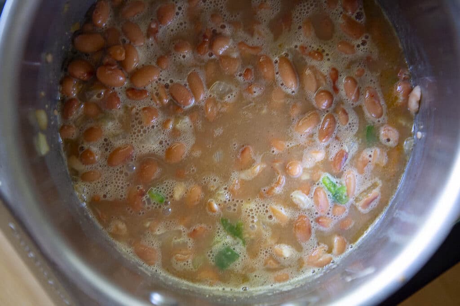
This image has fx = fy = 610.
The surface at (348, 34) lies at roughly 26.5 cm from the camera.
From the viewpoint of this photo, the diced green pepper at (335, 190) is 26.7 cm away.
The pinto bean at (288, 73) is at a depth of 26.2 cm.
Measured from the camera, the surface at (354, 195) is 26.7 cm away.
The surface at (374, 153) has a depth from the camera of 26.7 cm.
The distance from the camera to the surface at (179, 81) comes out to 26.4 cm.
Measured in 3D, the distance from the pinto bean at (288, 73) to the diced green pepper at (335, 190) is 5.5 cm.
